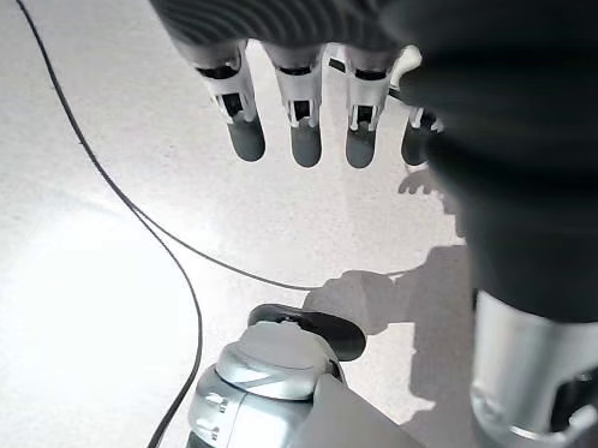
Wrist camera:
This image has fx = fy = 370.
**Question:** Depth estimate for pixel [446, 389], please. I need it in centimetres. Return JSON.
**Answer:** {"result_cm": 57.1}

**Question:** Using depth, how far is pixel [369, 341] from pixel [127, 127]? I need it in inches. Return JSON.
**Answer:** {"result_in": 19.7}

